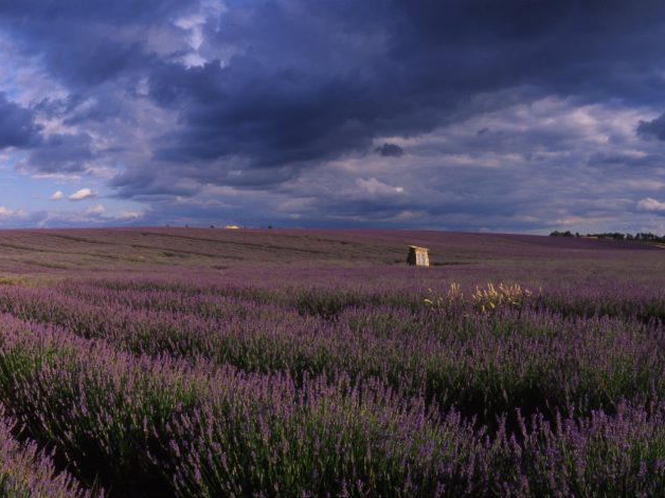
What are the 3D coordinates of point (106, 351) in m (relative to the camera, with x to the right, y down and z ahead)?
(-1.30, 0.59, 3.22)

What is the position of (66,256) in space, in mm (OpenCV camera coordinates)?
(-9527, 268, 19920)

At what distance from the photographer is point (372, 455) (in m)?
1.81

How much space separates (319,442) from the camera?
1.81 meters

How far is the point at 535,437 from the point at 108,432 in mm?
1627

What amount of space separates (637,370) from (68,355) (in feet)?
9.43

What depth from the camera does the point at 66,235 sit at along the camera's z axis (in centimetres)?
2703

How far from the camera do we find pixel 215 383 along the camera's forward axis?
241 centimetres

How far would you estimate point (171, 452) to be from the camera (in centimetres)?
212

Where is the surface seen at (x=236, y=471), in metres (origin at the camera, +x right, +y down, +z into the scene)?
(-0.31, 0.70, 1.84)

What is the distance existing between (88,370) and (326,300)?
4.23 metres

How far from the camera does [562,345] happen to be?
3.53 metres

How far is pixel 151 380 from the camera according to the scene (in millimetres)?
2450

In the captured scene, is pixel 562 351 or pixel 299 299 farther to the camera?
pixel 299 299

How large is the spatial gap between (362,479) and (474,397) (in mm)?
1368

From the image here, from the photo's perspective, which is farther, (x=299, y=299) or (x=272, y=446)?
(x=299, y=299)

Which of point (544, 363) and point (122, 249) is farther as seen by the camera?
point (122, 249)

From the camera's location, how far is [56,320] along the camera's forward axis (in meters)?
5.24

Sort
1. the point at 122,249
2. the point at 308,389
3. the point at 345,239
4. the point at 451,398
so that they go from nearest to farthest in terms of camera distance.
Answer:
the point at 308,389, the point at 451,398, the point at 122,249, the point at 345,239

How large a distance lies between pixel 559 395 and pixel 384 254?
20723mm

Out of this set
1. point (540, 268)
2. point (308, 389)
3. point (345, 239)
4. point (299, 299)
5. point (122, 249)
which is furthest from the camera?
point (345, 239)

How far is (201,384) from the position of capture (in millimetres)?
2400

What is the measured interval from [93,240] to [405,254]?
44.6ft
